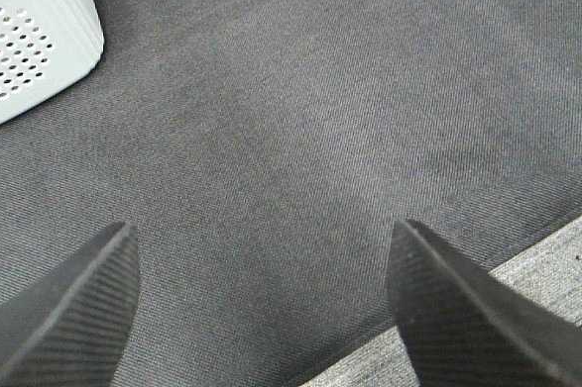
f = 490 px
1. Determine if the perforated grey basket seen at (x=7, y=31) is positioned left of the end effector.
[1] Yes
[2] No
1
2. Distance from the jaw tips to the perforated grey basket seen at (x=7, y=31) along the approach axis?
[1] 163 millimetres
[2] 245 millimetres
2
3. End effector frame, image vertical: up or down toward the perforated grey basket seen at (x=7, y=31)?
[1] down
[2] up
2
